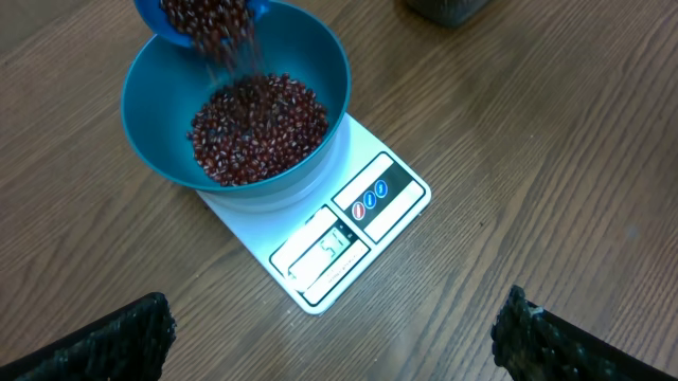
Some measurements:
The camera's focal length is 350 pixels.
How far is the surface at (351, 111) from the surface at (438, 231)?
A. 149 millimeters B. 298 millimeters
A
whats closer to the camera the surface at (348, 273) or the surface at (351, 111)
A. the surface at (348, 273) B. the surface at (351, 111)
A
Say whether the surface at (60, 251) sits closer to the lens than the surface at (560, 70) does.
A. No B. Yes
B
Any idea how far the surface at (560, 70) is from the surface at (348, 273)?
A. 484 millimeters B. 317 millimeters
B
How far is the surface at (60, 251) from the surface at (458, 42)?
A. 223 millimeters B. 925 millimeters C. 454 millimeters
C
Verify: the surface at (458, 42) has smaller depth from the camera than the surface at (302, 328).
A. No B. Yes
A
